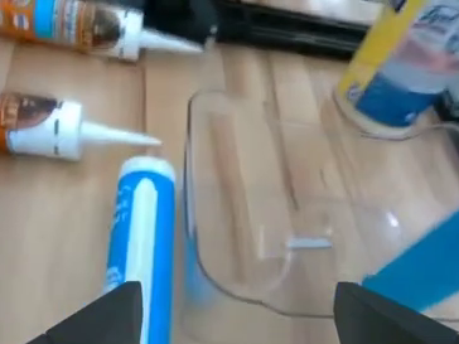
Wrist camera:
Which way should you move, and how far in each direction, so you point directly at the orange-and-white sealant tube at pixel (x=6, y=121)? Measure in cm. left 16.6 centimeters and up 2.1 centimeters
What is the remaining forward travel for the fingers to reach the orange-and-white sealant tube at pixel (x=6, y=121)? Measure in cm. about 23.4 centimeters
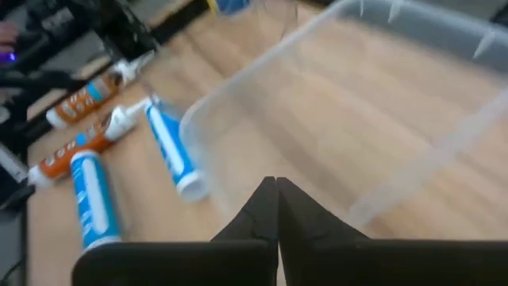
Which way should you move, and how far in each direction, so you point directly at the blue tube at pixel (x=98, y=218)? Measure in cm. left 24.0 centimeters and down 18.1 centimeters
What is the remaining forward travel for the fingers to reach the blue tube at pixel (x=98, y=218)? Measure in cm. about 22.1 centimeters
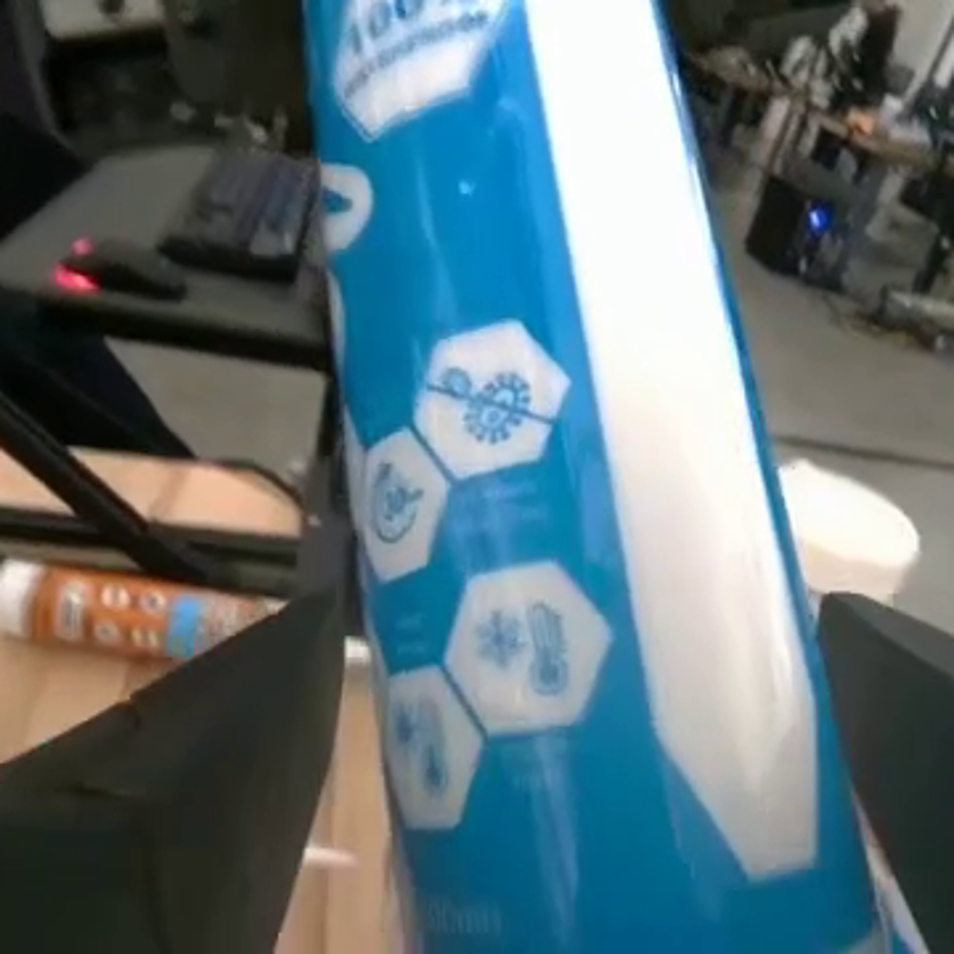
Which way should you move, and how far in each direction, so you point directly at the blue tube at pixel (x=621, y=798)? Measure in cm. right 0.2 centimeters and down 0.6 centimeters
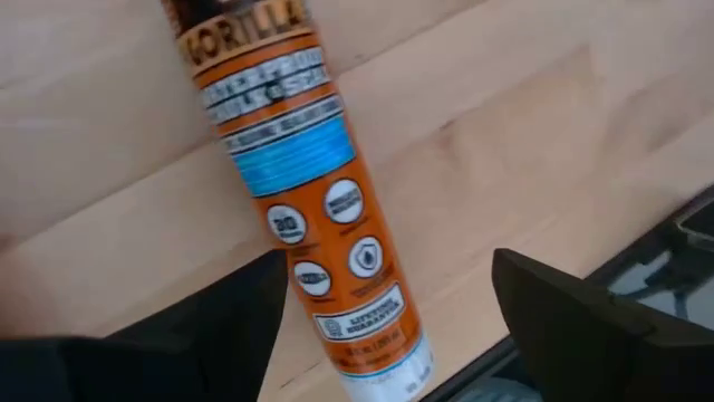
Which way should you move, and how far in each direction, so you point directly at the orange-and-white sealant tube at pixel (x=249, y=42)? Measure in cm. left 4.5 centimeters and up 6.4 centimeters
